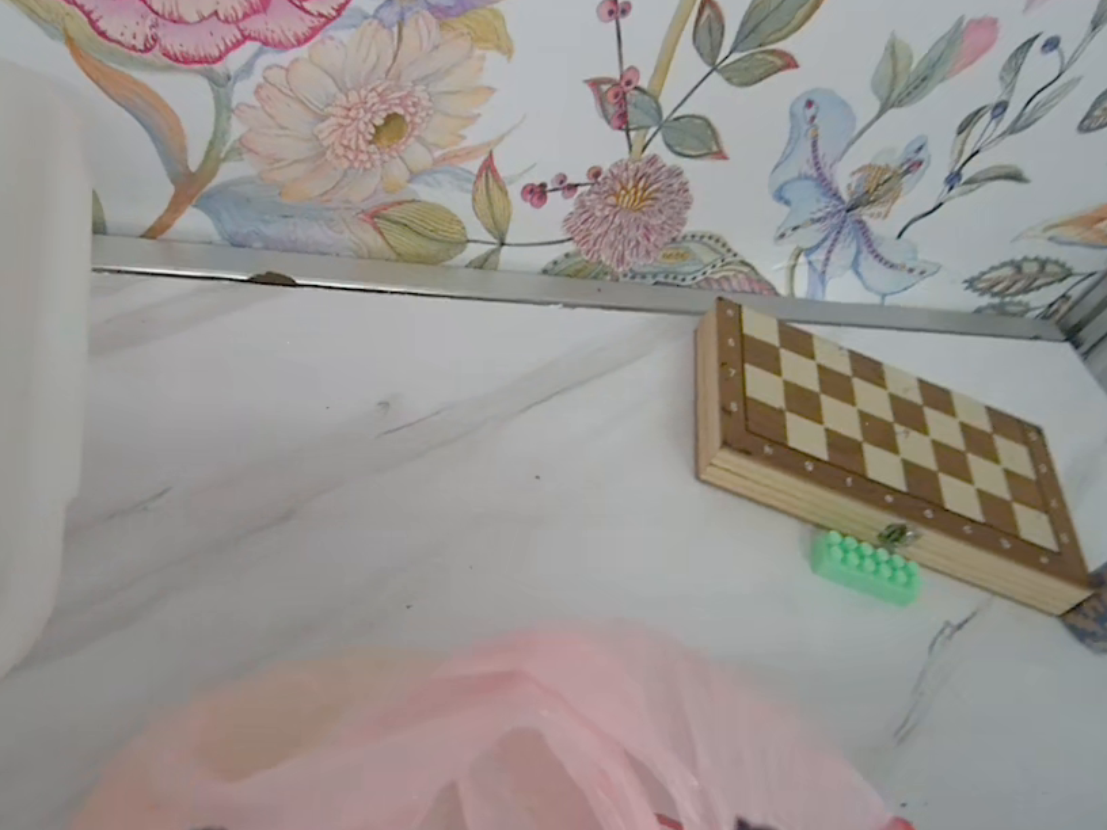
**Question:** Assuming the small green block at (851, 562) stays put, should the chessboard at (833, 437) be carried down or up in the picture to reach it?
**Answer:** Down

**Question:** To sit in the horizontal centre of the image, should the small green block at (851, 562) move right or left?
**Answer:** Left

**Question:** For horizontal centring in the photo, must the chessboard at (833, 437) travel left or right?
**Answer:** Left

